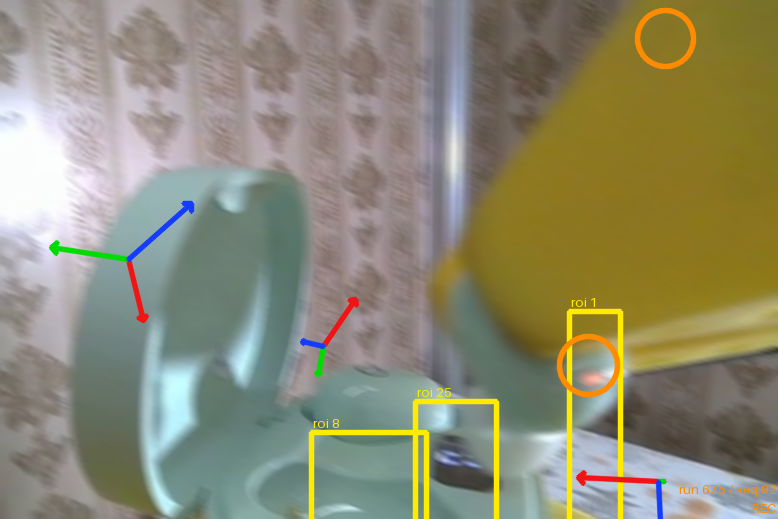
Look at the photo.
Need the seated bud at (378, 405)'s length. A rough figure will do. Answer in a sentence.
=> Lengthwise, the seated bud at (378, 405) comes in at around 0.02 meters.
